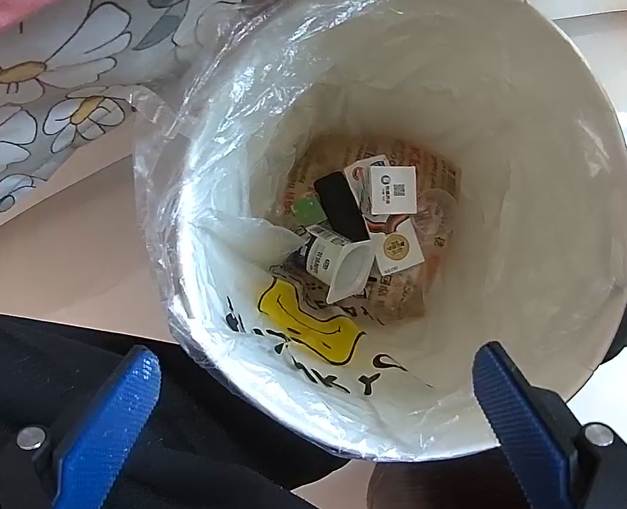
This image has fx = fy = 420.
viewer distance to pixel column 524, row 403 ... 0.08 meters.
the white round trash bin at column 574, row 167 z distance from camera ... 0.20 meters.
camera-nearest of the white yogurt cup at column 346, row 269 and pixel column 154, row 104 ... Pixel column 154, row 104.
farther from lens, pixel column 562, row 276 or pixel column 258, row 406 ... Pixel column 562, row 276.
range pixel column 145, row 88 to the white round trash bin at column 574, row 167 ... 0.23 meters.
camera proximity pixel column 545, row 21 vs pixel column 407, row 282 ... Pixel column 545, row 21.
